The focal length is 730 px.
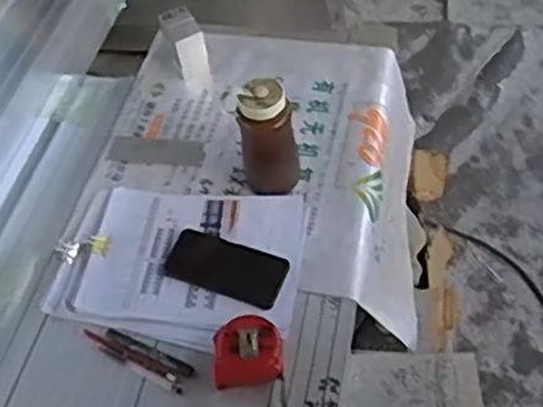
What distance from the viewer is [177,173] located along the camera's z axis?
114.1 cm

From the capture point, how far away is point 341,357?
952 mm

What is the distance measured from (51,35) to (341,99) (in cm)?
56.3

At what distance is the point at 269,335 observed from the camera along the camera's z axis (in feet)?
3.044

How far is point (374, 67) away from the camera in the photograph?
123.5 centimetres

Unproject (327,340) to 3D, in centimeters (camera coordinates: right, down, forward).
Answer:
(7.1, 17.3, 95.7)

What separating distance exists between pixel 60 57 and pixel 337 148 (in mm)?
564

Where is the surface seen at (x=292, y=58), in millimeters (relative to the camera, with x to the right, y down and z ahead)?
(36, -258, 1275)

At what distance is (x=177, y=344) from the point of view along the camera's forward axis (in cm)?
96.4

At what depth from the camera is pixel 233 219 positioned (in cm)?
107.0

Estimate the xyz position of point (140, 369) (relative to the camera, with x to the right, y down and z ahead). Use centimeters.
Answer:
(-16.7, 20.8, 94.7)

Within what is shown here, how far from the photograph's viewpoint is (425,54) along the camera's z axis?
2.112 m

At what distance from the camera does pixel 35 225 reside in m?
1.088

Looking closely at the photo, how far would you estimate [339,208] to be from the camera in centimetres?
106.5

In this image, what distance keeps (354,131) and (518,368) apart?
709mm

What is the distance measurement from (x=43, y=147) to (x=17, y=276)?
245 mm

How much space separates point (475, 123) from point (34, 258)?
128.7 centimetres
